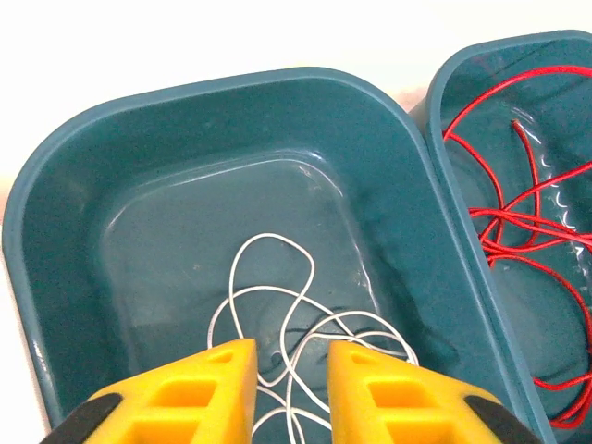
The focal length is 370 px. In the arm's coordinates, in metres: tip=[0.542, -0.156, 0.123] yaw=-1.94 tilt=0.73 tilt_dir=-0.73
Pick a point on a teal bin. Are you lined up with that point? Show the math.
Teal bin: at (541, 318)
Spot straight below the gripper: (233, 332)
Gap right in the picture ≈ 0.201 m
Gap up in the picture ≈ 0.006 m
Picture right, in the arm's axes = (cos(yaw), sin(yaw)) = (cos(-1.94), sin(-1.94)) = (-0.361, -0.933)
Picture up, in the arm's axes = (-sin(yaw), cos(yaw)) = (0.933, -0.361)
Move = gap right × picture right + gap up × picture up = 0.201 × (-0.361, -0.933) + 0.006 × (0.933, -0.361) = (-0.067, -0.190) m
Goal = tip + move = (0.542, -0.156) + (-0.067, -0.190) = (0.475, -0.346) m
Length of the move = √((-0.067)² + (-0.190)²) = 0.201 m
Lined up (within 0.02 m)? 0.201 ≥ 0.02, so no
